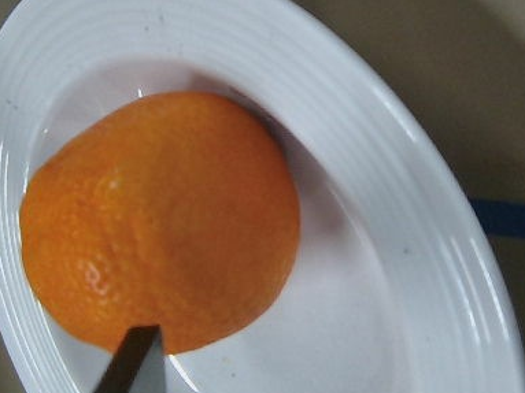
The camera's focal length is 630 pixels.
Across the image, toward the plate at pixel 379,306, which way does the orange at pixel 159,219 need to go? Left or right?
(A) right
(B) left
(A) right
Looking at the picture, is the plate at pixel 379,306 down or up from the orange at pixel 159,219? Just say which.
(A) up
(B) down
(B) down
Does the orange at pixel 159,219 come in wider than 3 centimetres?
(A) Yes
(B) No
(A) Yes
